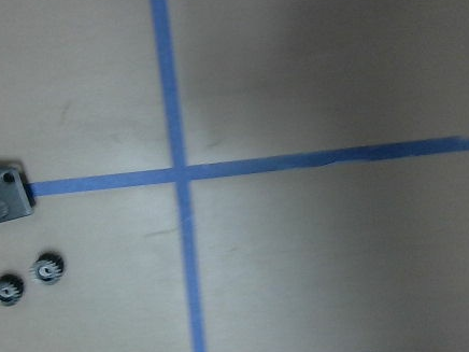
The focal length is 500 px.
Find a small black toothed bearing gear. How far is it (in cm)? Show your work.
Position in the image: (6, 290)
Edge pixels: (6, 275), (6, 305)
Apparent size = 305 - 275 = 30 px
Actual size ≈ 2.2 cm
Distance from the camera = focal length * actual size / apparent size = 500 * 2.2 / 30 = 36.7 cm
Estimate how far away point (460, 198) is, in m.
0.32
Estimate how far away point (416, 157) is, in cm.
31.6
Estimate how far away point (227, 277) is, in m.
0.35
